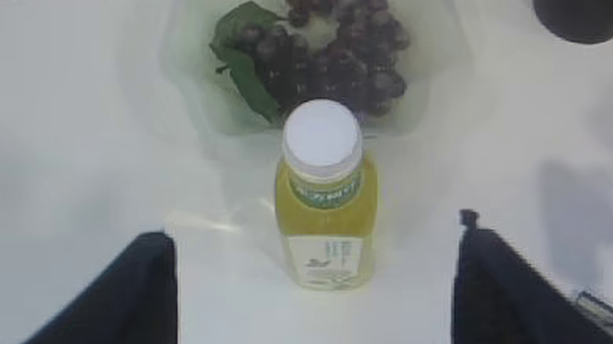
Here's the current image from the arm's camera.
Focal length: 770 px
<question>By how much, and which way, is the bottle off to the side of the gripper? (in cm)</question>
<answer>right: 0.9 cm</answer>
<question>How far must the end effector move forward until its tips are level with the bottle? (in cm)</question>
<answer>25.0 cm</answer>
